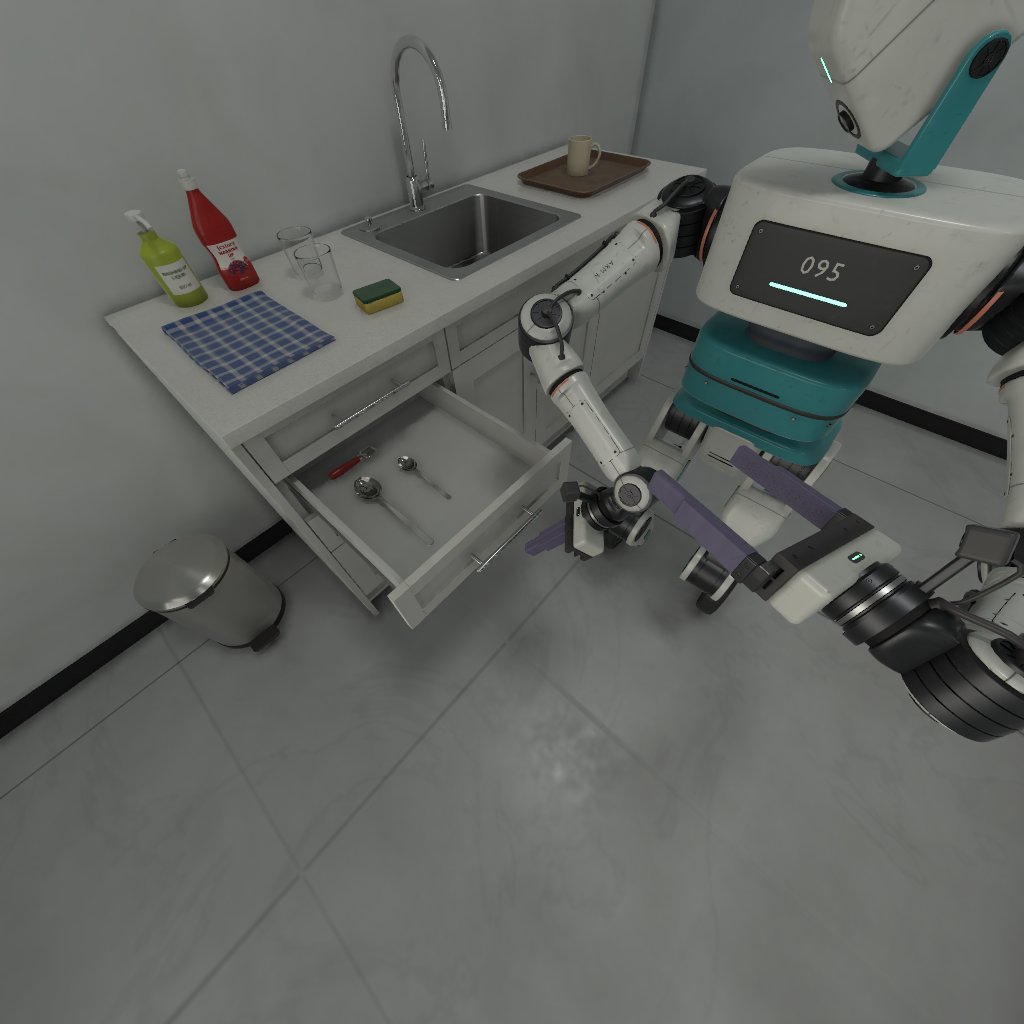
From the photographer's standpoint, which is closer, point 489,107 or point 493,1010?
point 493,1010

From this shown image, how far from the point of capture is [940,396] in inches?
70.01

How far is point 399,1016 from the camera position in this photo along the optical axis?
87.4cm

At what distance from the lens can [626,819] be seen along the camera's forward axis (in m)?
1.062

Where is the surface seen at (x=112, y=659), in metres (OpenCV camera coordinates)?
(-1.387, 0.512, 1.356)

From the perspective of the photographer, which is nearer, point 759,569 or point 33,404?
point 759,569

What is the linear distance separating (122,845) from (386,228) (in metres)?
1.888

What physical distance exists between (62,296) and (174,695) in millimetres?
1162

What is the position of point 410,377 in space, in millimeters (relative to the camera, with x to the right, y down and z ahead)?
(-249, -331, 960)

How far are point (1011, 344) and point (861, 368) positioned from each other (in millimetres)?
150

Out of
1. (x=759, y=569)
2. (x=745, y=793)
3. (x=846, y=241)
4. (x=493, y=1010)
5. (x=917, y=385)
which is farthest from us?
(x=917, y=385)

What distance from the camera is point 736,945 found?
0.921 metres

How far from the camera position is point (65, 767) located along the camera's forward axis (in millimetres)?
1172

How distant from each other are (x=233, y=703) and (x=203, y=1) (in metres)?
1.735

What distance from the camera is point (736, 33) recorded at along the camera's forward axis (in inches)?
59.80

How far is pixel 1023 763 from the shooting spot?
3.636ft

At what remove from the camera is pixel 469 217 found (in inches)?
53.27

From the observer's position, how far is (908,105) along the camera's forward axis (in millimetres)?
405

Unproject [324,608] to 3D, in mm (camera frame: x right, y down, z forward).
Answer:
(-692, 356, 1442)

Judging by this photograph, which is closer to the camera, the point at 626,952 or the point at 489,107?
the point at 626,952

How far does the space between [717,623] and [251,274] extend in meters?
1.723

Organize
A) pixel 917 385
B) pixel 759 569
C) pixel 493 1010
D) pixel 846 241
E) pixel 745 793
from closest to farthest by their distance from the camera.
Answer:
pixel 759 569 < pixel 846 241 < pixel 493 1010 < pixel 745 793 < pixel 917 385

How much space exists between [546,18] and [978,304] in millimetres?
1704
